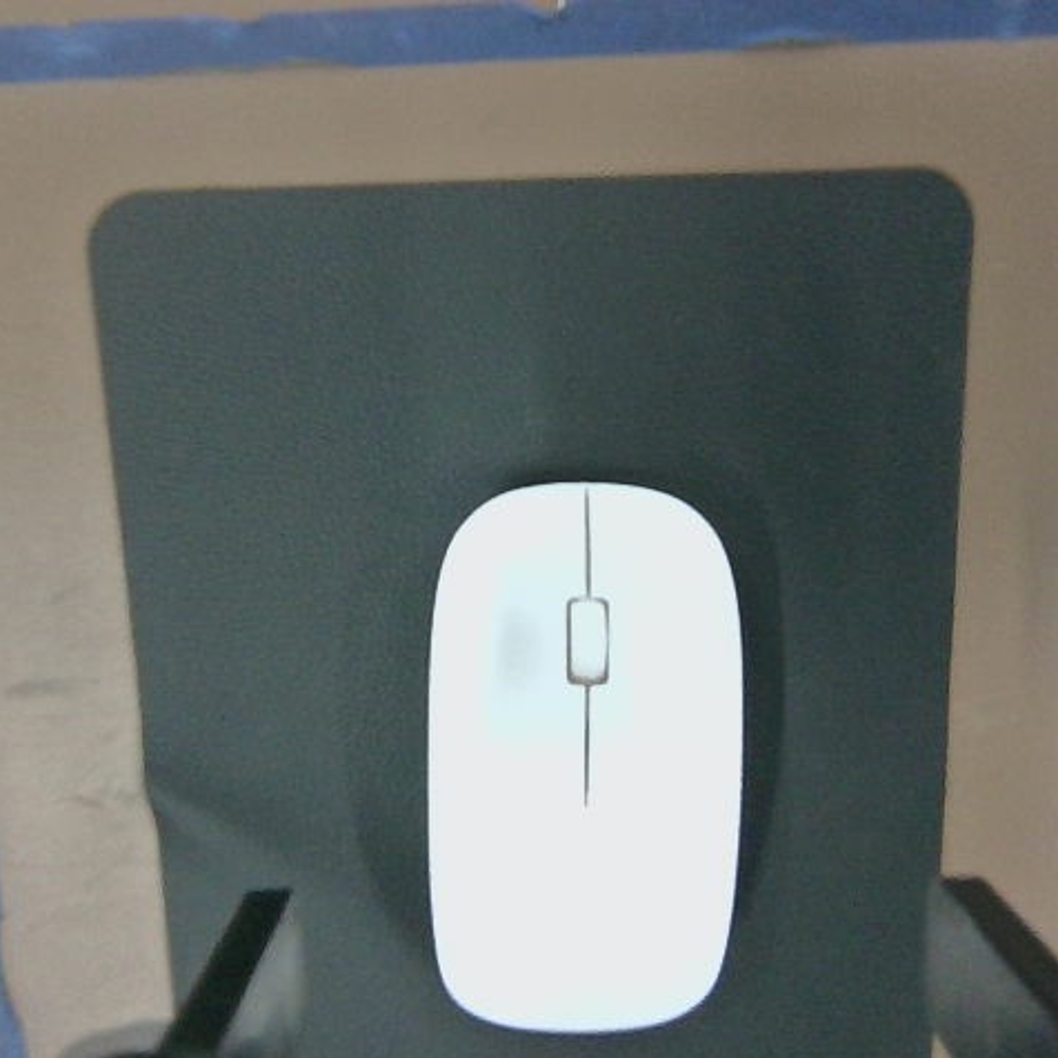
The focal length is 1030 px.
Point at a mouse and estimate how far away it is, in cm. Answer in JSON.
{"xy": [583, 645], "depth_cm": 18.6}
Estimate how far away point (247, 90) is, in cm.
18.7
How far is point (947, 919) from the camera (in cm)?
13.8
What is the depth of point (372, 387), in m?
0.198
